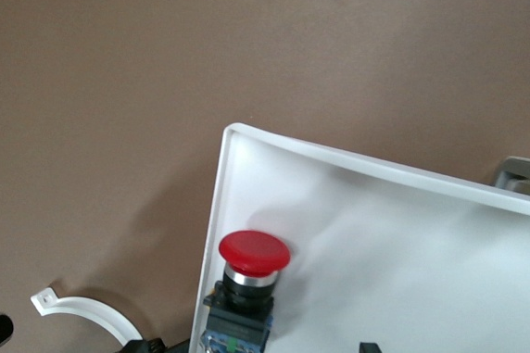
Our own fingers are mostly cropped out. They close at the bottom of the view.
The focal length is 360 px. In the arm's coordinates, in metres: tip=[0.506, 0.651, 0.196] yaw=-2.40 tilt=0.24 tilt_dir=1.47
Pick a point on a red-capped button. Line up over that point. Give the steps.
Red-capped button: at (254, 252)
Going straight down, the gripper lands at: (282, 283)
Offset right in the image ≈ -0.011 m
Offset up in the image ≈ 0.031 m
Image right, in the arm's axes = (cos(yaw), sin(yaw)) = (cos(-2.40), sin(-2.40)) = (-0.737, -0.675)
Image up, in the arm's axes = (-sin(yaw), cos(yaw)) = (0.675, -0.737)
Move = offset right · image right + offset up · image up = -0.011 · (-0.737, -0.675) + 0.031 · (0.675, -0.737) = (0.029, -0.015) m
Goal = tip + move = (0.506, 0.651) + (0.029, -0.015) = (0.535, 0.636) m
Distance to move = √(0.029² + (-0.015)²) = 0.033 m
Lined up already (within 0.02 m)? 0.033 ≥ 0.02, so no
